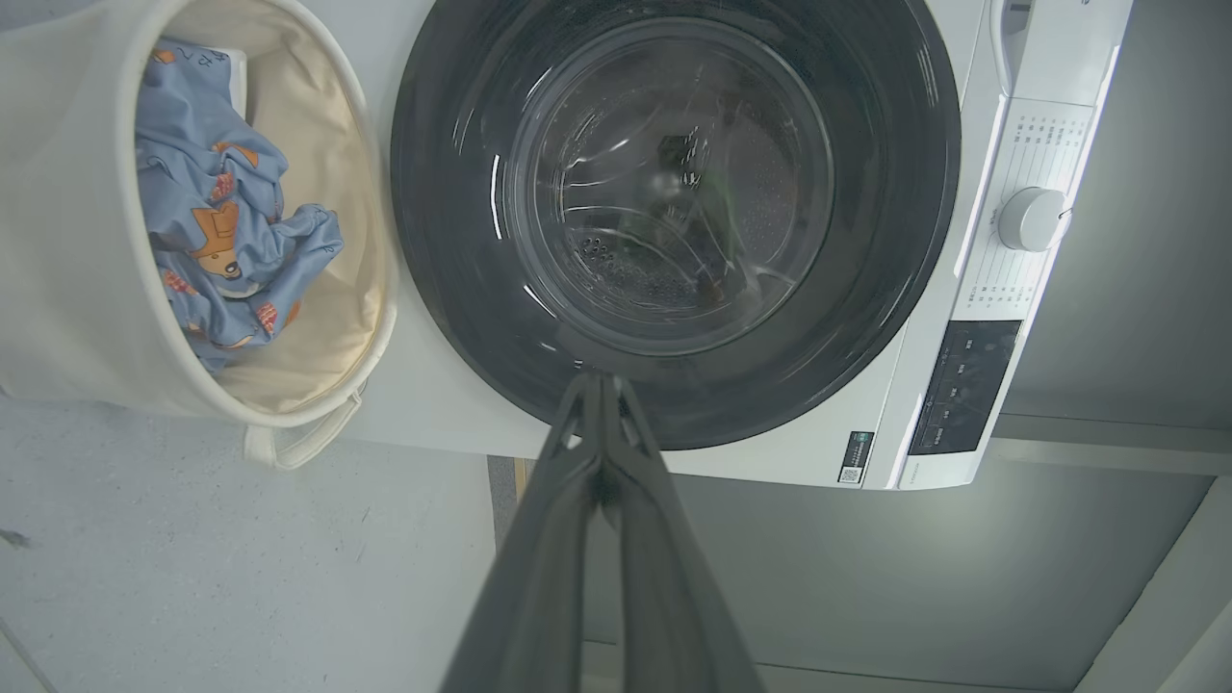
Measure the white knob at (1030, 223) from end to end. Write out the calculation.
True size ~ 5.8 cm
Endpoints: (1030, 187), (1030, 251)
Size in the image = 251 - 187 = 64 px
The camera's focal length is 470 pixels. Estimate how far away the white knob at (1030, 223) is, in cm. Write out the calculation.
Depth = focal length * true size / size in the image = 470 * 5.8 / 64 = 42.6 cm
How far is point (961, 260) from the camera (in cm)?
43.3
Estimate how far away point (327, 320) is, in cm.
47.8
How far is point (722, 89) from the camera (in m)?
0.434
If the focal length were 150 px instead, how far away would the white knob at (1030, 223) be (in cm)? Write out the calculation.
Depth = focal length * true size / size in the image = 150 * 5.8 / 64 = 13.6 cm
